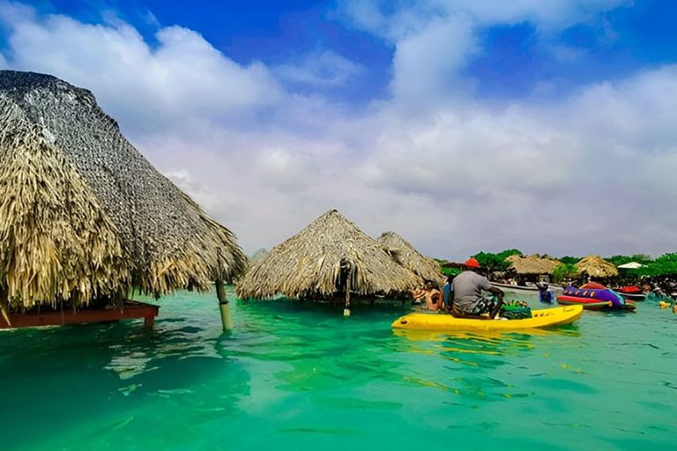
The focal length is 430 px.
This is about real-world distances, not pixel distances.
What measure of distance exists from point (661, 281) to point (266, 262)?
26.2 metres

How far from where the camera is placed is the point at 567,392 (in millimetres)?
4965

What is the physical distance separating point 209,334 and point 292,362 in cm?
300

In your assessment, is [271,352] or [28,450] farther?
[271,352]

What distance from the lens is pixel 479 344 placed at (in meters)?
7.70

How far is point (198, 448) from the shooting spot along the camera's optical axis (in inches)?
133

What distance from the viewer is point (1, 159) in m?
4.40

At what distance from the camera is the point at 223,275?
6781 mm

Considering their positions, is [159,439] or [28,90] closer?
[159,439]

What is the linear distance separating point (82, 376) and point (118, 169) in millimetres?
2689

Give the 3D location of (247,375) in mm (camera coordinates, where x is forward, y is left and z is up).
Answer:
(5465, 1164, -1918)

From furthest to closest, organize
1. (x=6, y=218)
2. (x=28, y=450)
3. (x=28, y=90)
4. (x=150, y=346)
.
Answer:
(x=150, y=346), (x=28, y=90), (x=6, y=218), (x=28, y=450)

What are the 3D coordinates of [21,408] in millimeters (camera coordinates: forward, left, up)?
(4109, 3041, -1755)

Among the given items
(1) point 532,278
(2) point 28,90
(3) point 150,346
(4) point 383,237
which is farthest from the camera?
(1) point 532,278

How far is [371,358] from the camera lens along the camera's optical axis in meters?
6.67

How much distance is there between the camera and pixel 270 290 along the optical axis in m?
12.0

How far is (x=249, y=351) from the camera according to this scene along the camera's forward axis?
6.88 metres

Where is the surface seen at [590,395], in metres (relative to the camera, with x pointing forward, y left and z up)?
(4.89, -2.88, -1.94)

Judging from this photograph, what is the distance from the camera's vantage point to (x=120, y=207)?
5172 millimetres

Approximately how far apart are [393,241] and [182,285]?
13.8m

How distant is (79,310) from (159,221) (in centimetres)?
198

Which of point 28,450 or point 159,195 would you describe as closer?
point 28,450

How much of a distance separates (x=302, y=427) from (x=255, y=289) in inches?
352
